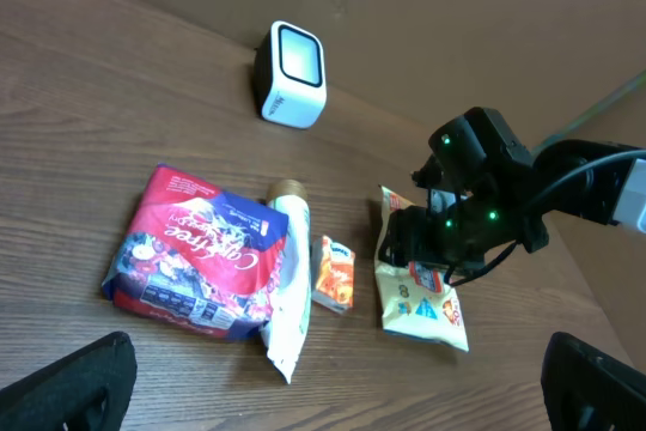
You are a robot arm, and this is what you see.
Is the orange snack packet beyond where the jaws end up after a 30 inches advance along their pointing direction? No
